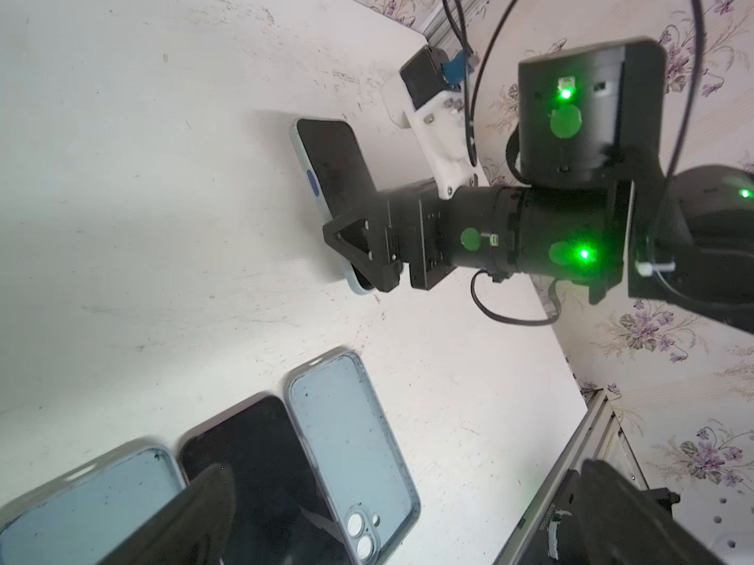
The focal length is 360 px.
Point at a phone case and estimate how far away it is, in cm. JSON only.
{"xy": [336, 412], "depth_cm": 29.6}
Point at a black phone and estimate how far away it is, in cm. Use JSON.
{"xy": [283, 557], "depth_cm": 23.2}
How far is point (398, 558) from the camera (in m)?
0.291
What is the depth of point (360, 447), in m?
0.300
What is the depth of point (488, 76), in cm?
70.1
